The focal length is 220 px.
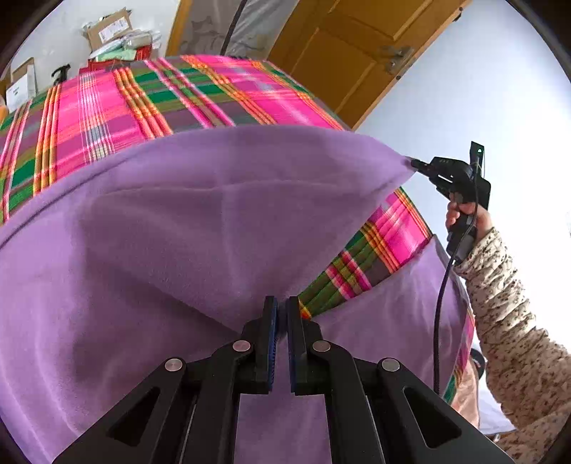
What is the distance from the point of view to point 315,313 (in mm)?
166

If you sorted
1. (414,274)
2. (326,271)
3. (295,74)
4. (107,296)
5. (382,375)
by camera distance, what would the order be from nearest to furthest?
(382,375) → (107,296) → (326,271) → (414,274) → (295,74)

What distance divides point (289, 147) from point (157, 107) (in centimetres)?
17.2

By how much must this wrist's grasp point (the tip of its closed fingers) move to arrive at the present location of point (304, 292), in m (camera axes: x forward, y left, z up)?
(0.040, -0.016, -0.003)

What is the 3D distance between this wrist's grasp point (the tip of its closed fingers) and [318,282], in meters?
0.057

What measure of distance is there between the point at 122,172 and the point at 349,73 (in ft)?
3.860

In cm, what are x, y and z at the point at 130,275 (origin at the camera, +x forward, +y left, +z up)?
(10.9, 9.4, -1.9)

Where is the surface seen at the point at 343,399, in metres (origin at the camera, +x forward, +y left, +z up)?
(0.049, -0.016, -0.043)

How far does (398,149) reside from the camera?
41.15 inches

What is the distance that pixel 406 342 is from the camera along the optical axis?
185 millimetres

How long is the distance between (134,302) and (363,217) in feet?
0.680

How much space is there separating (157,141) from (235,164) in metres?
0.076

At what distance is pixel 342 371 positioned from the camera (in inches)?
2.39

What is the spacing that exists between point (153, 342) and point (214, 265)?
63 millimetres

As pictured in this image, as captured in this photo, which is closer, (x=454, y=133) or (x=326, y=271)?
(x=326, y=271)

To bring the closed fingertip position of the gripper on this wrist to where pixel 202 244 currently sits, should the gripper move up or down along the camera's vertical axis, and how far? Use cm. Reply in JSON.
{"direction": "up", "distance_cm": 3.5}

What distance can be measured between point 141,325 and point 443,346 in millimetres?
321

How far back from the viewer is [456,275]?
0.291 m

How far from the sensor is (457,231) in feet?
0.889

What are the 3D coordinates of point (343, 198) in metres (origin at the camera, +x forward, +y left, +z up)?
(0.212, -0.059, 0.046)

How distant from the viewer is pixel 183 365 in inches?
2.42

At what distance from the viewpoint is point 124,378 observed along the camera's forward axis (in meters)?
0.086

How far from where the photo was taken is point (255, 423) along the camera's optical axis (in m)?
0.108

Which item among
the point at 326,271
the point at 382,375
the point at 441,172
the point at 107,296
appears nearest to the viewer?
the point at 382,375

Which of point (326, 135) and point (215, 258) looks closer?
point (215, 258)

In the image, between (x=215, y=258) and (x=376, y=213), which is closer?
(x=215, y=258)

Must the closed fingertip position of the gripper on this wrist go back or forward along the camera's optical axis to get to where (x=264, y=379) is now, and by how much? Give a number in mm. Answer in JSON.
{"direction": "back", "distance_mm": 69}
